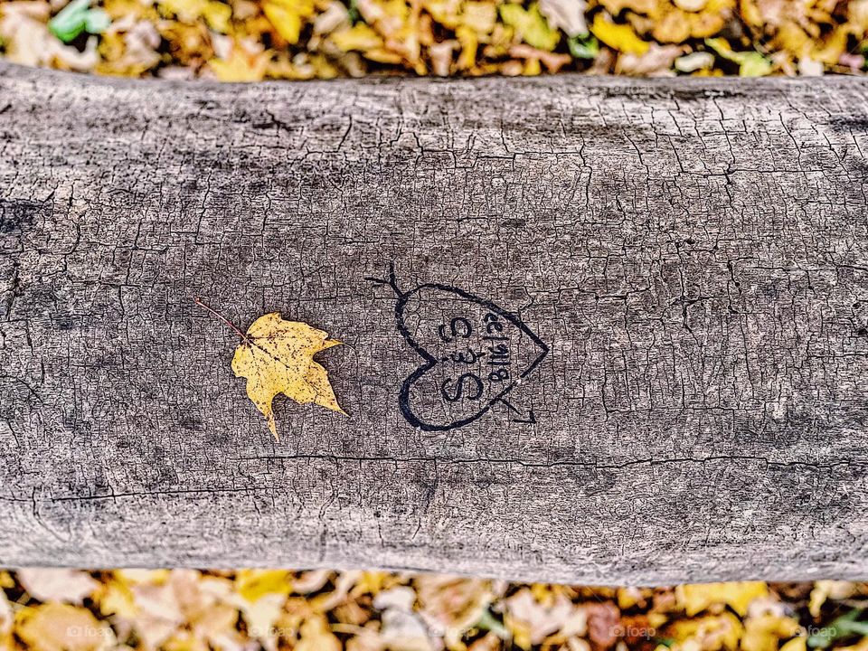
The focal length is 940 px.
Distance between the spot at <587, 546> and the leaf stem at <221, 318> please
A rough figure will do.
From the spot at <587, 546> to the leaf stem at <221, 318> it is 26 cm.

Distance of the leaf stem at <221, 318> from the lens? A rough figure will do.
From the lens, the leaf stem at <221, 318> is about 55 cm away.

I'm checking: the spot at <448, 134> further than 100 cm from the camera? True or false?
False

